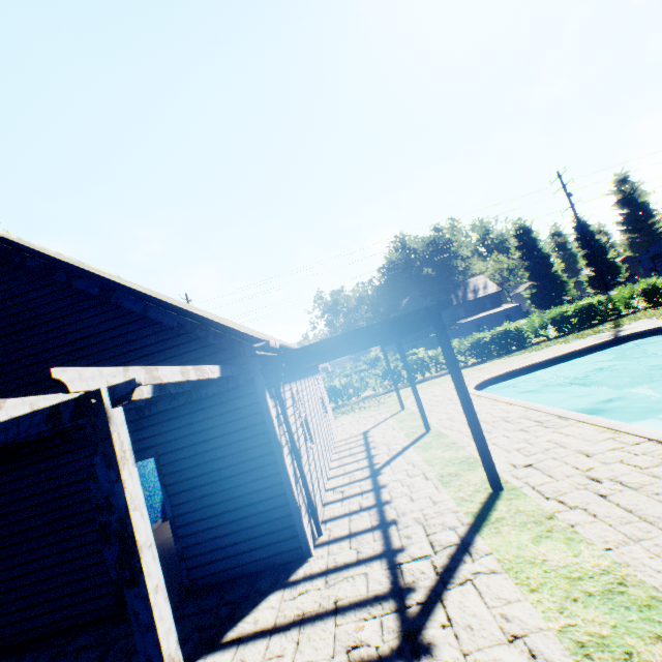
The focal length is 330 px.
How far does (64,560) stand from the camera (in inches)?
211

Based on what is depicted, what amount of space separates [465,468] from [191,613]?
5.19 meters

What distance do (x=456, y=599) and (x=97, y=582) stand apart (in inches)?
217

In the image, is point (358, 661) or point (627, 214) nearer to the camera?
point (358, 661)

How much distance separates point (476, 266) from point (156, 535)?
7116cm

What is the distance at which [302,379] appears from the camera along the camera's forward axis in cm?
980

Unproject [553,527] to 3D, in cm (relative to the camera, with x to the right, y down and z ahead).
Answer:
(275, 242, 408)

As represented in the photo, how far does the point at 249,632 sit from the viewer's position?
3939 mm

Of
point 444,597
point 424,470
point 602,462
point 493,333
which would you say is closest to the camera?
point 444,597

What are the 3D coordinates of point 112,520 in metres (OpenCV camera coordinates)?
(-1.47, 1.27, 2.22)

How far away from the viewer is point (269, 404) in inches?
213

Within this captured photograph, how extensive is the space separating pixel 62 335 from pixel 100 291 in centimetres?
125

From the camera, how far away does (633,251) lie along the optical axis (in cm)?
7356

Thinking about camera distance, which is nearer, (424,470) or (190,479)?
(190,479)

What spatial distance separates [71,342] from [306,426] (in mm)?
5153

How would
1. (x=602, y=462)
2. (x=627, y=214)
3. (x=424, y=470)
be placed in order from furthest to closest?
(x=627, y=214) > (x=424, y=470) > (x=602, y=462)

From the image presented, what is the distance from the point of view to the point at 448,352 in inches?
219

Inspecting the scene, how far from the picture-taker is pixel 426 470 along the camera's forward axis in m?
7.11

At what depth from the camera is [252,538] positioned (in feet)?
17.2

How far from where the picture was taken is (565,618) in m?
2.89

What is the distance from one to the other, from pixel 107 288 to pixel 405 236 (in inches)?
3050

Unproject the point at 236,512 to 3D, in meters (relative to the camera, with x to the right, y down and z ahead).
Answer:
(-1.51, 2.90, 5.29)

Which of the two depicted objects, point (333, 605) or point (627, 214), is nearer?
point (333, 605)
